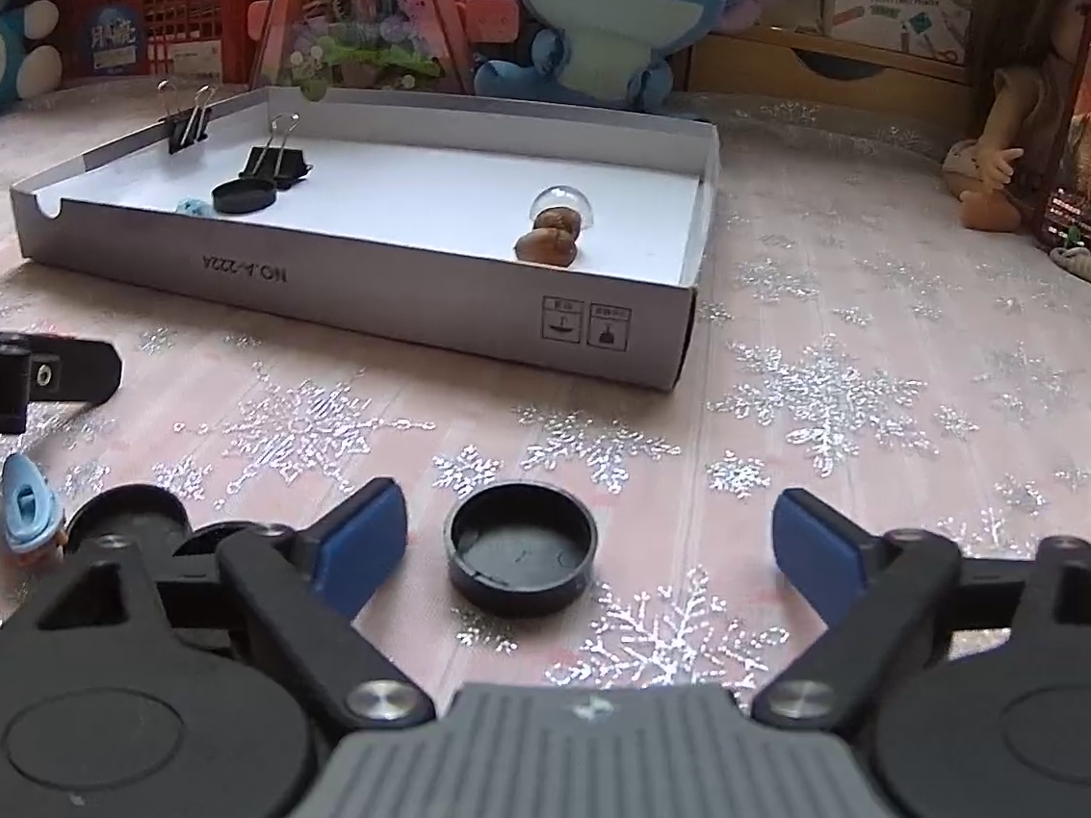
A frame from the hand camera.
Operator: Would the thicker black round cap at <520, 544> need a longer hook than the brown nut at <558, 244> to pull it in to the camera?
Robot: no
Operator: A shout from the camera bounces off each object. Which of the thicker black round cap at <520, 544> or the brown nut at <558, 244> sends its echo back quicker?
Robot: the thicker black round cap
